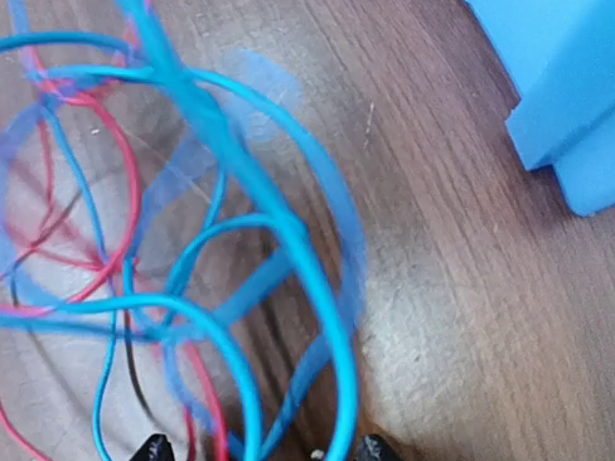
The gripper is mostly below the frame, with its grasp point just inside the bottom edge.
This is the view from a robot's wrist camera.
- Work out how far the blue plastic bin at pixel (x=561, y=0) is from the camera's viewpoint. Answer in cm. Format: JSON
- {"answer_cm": 7.0}
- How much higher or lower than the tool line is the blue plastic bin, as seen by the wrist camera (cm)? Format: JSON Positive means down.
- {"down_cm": -10.6}
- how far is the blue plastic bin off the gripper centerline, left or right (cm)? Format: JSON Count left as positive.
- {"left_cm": -6.7}
